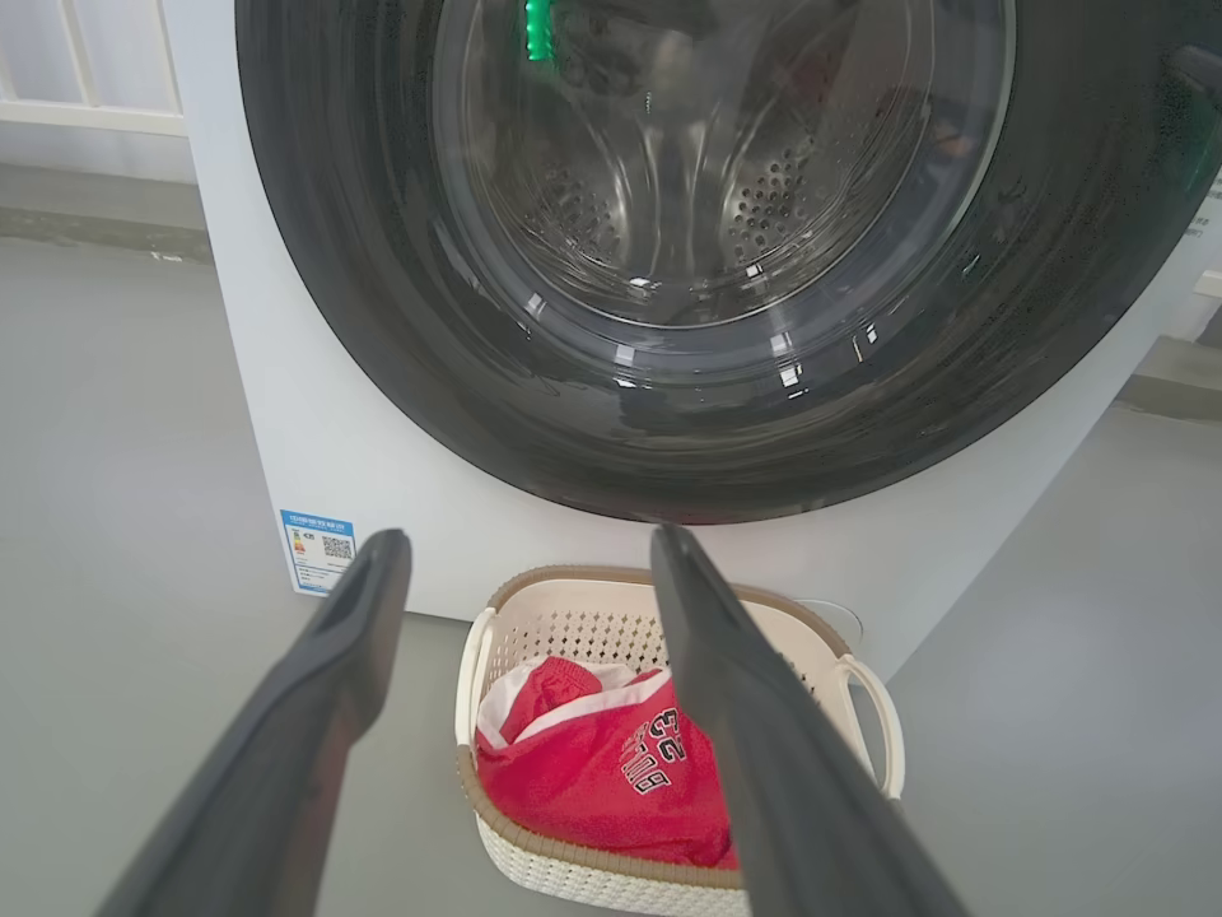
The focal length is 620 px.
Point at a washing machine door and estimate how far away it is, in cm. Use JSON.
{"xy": [350, 255], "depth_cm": 37.5}
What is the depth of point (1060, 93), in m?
0.278
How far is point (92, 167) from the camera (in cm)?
126.6
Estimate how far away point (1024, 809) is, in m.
0.535
